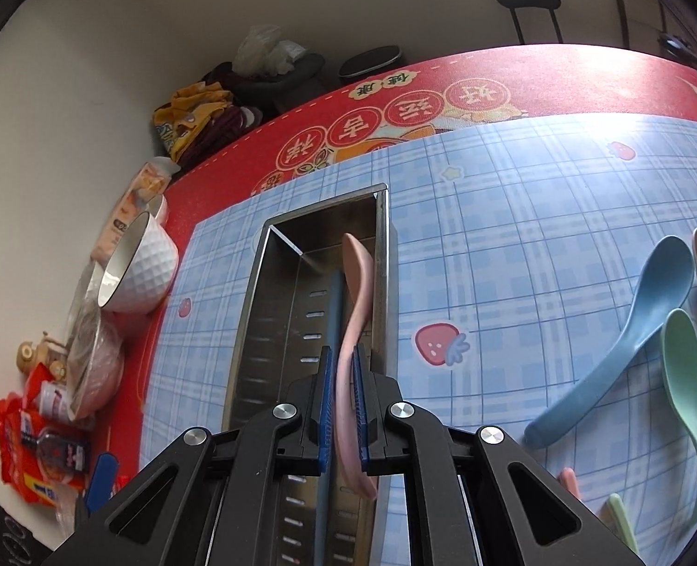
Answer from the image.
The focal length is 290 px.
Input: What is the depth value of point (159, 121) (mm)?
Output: Point (159, 121) sits about 643 millimetres away.
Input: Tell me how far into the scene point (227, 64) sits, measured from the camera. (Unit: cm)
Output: About 74.2 centimetres from the camera.
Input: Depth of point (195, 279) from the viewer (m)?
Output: Around 0.297 metres.
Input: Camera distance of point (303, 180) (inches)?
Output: Maybe 11.0 inches.
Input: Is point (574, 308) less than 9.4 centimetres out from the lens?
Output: Nope
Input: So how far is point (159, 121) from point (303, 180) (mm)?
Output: Looks like 764 millimetres.
